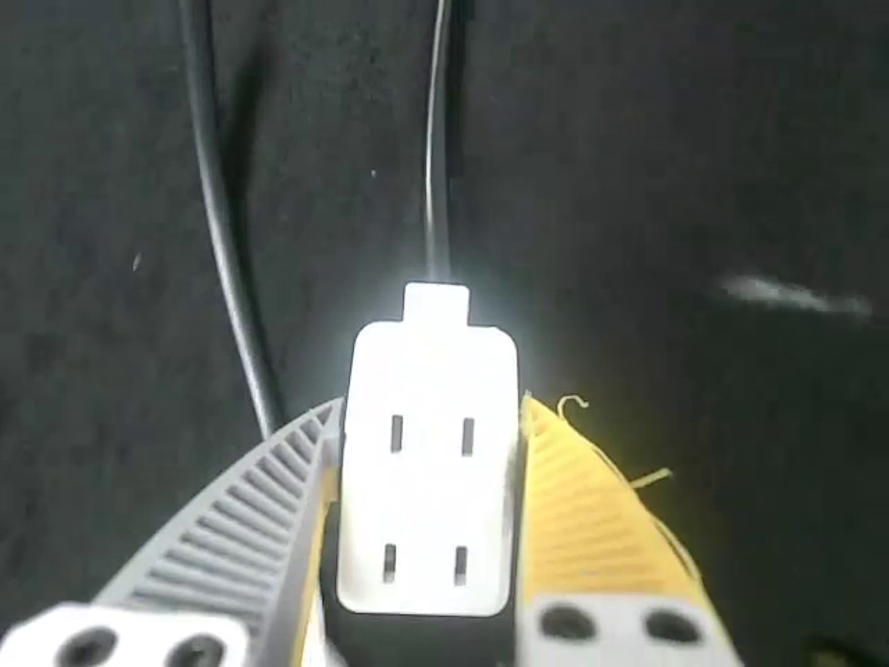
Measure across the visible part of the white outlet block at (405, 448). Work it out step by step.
Physical size ≈ 3.3 cm
Opposite edges: (344, 445), (516, 454)
Apparent size = √((516 − 344)² + (454 − 445)²) = 172 px
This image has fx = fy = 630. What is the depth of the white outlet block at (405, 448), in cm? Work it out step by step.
Depth = focal length × physical size / apparent size = 630 × 3.3 / 172 = 12.1 cm
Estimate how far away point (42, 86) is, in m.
0.137
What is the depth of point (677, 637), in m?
0.075
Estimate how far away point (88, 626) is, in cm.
7.1
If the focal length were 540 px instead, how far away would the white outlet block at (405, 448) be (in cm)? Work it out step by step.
Depth = focal length × physical size / apparent size = 540 × 3.3 / 172 = 10.4 cm
